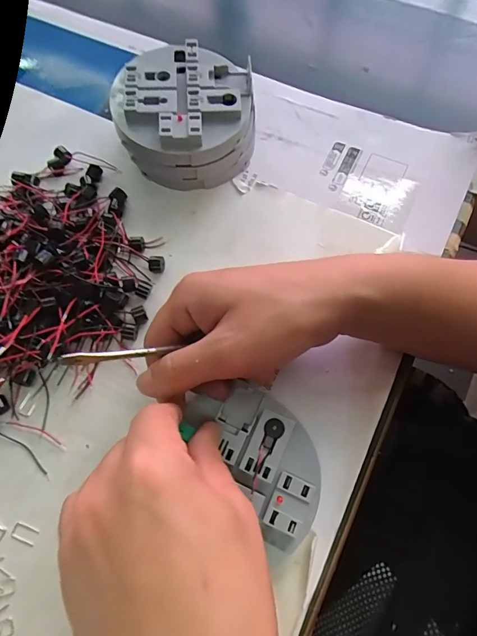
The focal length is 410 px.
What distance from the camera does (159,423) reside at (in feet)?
0.59

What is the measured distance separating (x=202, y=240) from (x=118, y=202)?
74mm

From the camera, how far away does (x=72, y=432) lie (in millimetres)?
268

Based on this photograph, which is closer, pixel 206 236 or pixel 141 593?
pixel 141 593

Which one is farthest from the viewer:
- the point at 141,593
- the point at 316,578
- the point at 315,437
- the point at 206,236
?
the point at 206,236

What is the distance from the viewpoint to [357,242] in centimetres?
30.9

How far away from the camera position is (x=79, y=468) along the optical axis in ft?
0.85

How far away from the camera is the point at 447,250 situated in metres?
0.31

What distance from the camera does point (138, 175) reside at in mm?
337

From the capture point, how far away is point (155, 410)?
0.19 meters

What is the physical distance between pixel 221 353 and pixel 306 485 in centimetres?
9.7

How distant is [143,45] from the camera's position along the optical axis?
38.5 centimetres

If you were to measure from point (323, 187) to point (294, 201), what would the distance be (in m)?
0.03

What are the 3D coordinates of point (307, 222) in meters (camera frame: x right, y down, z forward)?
(0.054, -0.075, 0.319)

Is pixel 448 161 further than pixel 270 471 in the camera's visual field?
Yes

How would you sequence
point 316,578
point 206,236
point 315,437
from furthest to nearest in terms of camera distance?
point 206,236, point 315,437, point 316,578

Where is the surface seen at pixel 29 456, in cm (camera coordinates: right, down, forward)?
(-13.5, 9.0, 26.3)

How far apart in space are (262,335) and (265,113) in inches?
9.30

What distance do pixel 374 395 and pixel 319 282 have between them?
102mm

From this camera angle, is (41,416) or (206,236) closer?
(41,416)

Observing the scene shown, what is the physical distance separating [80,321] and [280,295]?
144 millimetres

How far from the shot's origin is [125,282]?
0.956ft

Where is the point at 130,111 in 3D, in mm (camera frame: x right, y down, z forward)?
(-76, -146, 287)
